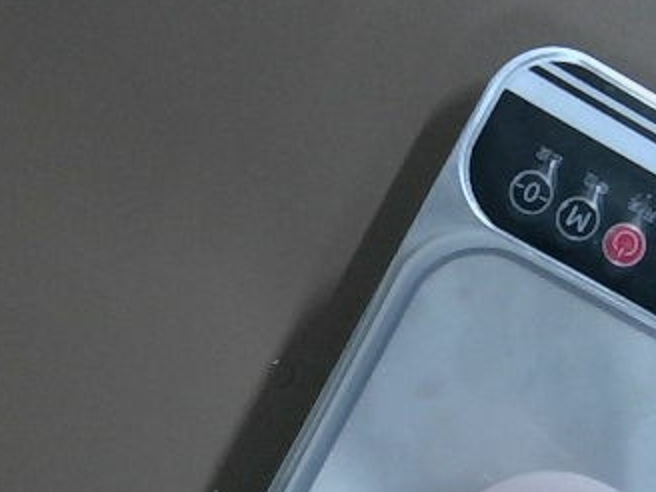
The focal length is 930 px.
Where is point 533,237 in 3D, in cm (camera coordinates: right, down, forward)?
(5.4, -0.2, 24.4)

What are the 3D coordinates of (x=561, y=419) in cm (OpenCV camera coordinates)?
(5.9, 4.4, 23.0)

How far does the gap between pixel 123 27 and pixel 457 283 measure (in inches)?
4.59

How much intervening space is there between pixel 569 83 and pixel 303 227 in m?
0.083

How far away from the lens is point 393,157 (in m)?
0.265

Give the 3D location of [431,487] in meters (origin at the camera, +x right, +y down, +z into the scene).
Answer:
(0.026, 0.060, 0.230)

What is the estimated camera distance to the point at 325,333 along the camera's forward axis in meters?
0.266

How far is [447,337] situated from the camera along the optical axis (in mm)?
230

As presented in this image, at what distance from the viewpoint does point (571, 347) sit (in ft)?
0.755

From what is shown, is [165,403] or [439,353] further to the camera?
[165,403]

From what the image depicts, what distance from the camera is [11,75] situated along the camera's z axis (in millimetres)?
261

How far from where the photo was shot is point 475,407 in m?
0.230

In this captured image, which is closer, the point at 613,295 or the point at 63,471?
the point at 613,295

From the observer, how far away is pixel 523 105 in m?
0.244

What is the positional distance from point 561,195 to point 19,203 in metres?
0.148

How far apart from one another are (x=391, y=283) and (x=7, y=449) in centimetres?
12.0

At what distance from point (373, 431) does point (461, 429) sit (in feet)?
0.072

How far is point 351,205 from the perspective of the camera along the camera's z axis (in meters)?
0.265

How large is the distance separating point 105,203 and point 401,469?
0.110 meters

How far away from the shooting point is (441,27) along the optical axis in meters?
0.264

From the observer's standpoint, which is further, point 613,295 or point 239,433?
point 239,433
